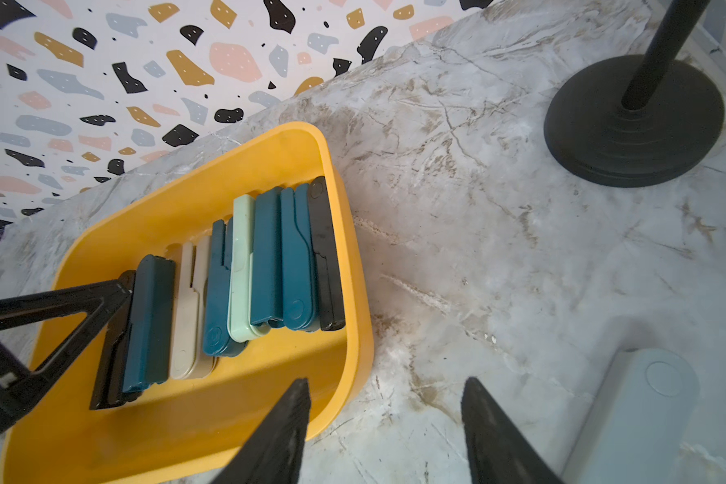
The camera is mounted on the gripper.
**Question:** Say whether the grey pliers at [636, 409] is less than 10 cm from the pincer tips.
**Answer:** Nope

